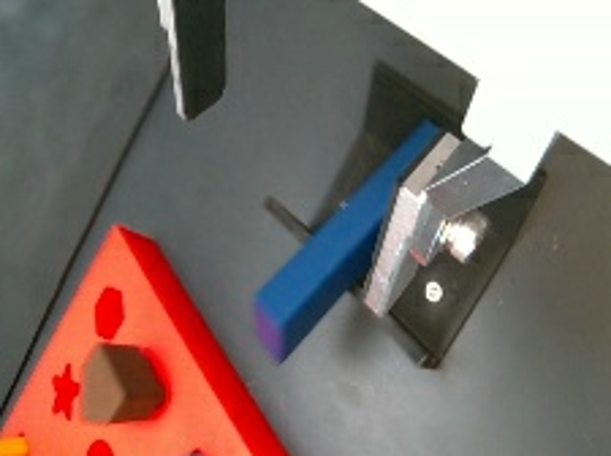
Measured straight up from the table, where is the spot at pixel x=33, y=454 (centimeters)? approx. 4.9 cm
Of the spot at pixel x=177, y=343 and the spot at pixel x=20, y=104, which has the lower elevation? the spot at pixel x=177, y=343
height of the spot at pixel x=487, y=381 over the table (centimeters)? approx. 0.0 cm
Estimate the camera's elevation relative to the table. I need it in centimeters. approx. 31.0 cm
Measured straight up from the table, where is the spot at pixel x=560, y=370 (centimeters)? approx. 0.0 cm
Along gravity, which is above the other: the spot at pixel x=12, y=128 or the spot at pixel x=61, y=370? the spot at pixel x=12, y=128
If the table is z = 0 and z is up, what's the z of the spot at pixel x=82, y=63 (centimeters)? approx. 5.7 cm
